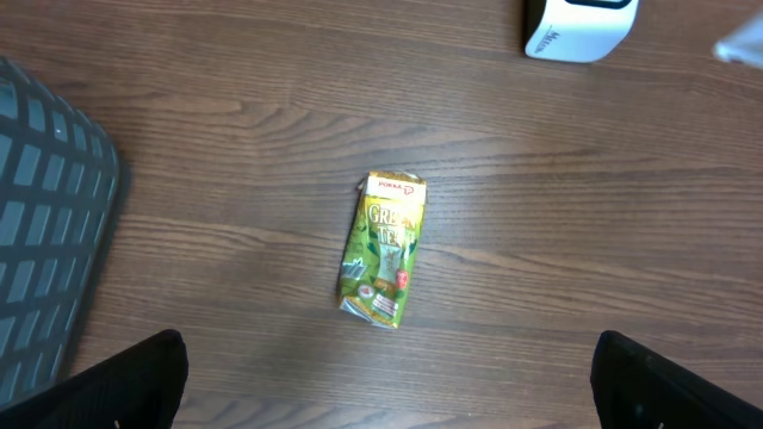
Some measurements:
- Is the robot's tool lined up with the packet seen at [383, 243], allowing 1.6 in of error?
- no
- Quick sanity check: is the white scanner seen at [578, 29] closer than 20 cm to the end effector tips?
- no
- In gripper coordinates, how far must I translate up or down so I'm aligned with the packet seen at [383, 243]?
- 3.9 in down
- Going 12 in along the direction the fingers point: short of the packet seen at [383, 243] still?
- no
